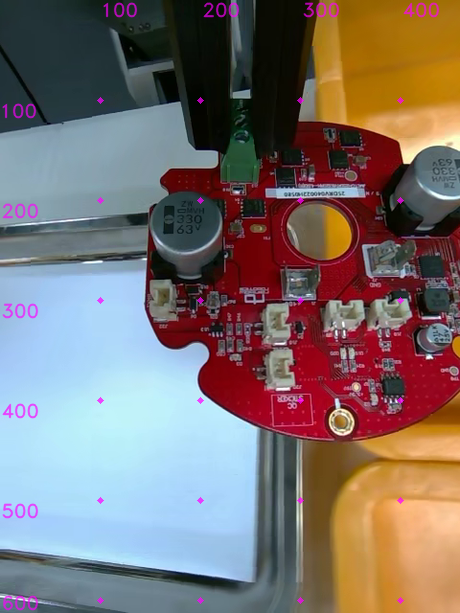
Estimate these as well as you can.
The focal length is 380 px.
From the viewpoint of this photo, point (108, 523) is 24.6 centimeters away.
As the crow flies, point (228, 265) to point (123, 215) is 19.1 centimeters.
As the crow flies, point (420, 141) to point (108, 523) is 34.1 centimeters.
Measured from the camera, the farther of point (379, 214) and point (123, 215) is point (123, 215).
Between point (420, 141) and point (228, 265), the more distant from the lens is point (420, 141).
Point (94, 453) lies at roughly 26.0 centimeters from the camera.
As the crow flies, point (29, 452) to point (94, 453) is 5.3 centimeters.
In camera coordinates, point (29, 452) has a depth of 27.1 centimeters.
